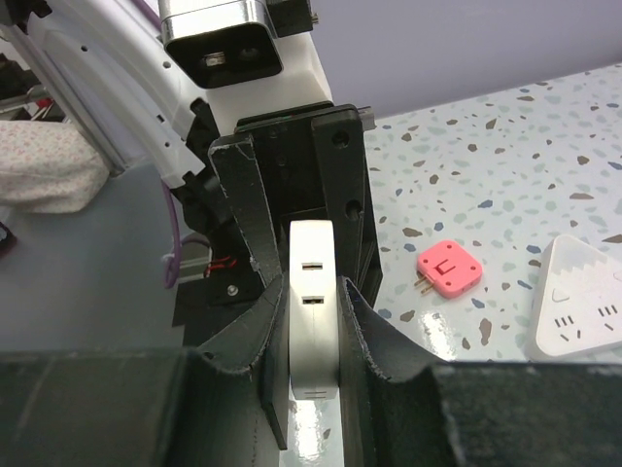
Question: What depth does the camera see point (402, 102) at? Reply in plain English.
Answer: It's 71.8 cm away.

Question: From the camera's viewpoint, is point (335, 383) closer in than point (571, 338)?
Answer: Yes.

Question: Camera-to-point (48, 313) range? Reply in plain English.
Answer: Roughly 53.5 cm.

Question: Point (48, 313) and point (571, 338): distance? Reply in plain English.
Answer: Around 64.4 cm.

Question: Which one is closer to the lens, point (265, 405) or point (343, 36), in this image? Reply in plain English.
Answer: Closer: point (265, 405)

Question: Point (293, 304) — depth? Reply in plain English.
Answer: The camera is 12.4 cm from point (293, 304).

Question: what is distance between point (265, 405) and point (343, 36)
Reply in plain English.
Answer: Roughly 66.2 cm in a straight line.

